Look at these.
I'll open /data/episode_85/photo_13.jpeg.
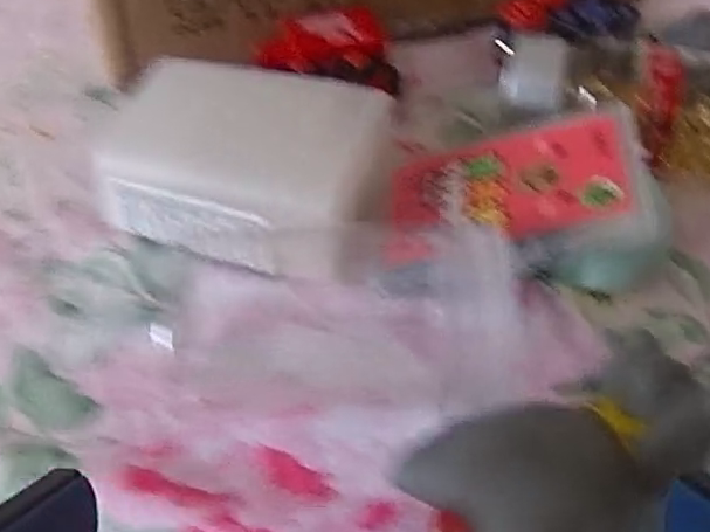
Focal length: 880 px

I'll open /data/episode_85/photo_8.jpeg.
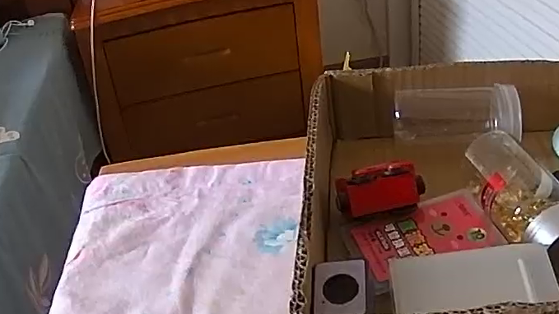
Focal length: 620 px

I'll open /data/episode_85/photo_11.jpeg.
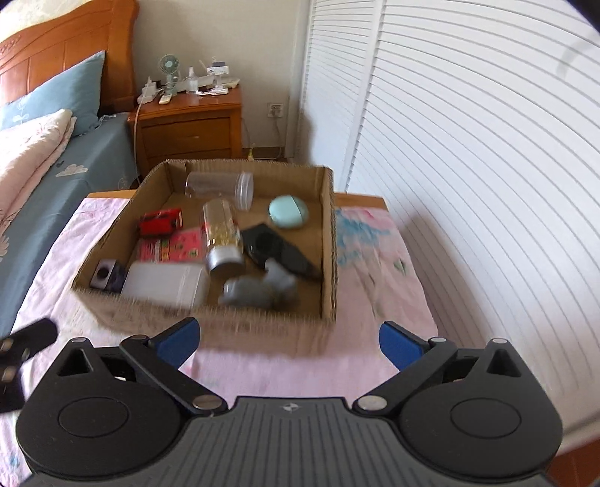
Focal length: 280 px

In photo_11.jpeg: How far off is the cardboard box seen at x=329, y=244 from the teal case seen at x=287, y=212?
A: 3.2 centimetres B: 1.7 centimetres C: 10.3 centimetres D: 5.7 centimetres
C
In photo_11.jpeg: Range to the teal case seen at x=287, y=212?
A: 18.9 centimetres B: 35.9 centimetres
B
